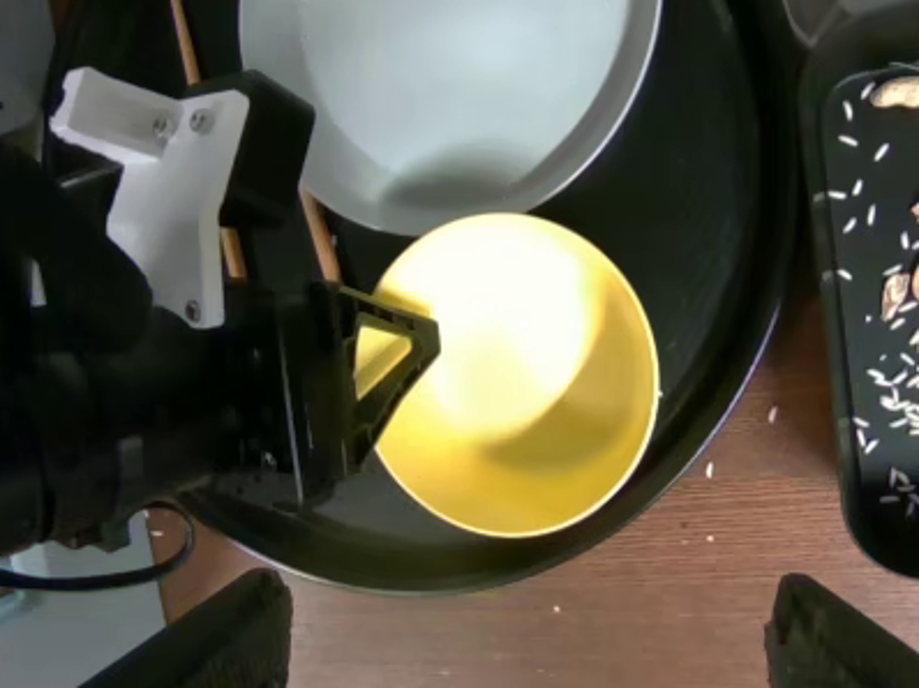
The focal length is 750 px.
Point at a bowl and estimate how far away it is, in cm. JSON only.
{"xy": [513, 442], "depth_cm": 32.4}
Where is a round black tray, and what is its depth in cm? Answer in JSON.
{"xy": [682, 202], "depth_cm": 29.8}
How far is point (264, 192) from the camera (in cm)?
22.8
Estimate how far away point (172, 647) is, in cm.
7.0
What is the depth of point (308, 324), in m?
0.218
